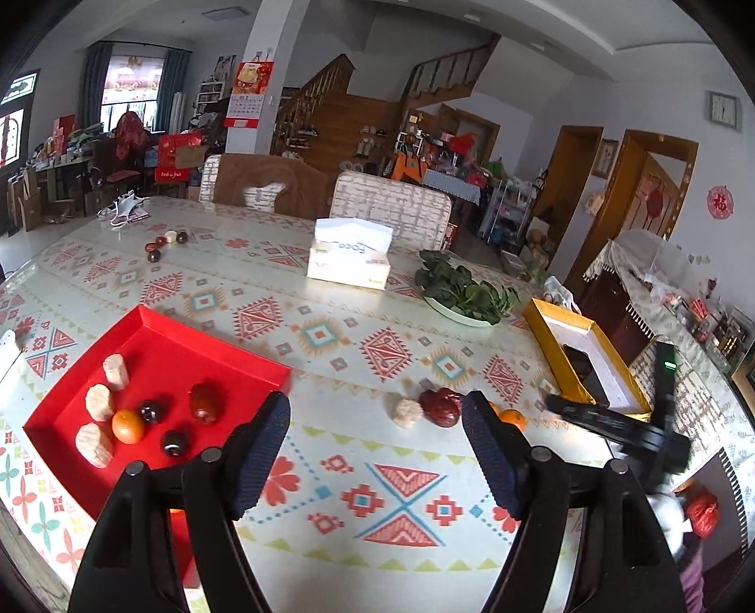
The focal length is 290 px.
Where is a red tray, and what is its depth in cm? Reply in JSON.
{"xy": [166, 356], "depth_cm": 27.5}
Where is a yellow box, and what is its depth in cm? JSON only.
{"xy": [536, 311], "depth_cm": 54.3}
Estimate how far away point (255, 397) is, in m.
0.277
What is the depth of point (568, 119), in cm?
256.9
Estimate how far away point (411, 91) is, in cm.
341.0
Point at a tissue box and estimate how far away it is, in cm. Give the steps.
Position in the image: (365, 267)
Edges: (310, 256), (389, 270)
Span in the image = √((389 - 310)² + (270 - 256)²) = 80 px
Actual span ≈ 13.6 cm
Depth = focal length · actual span / span in the image = 290 · 13.6 / 80 = 49.3 cm
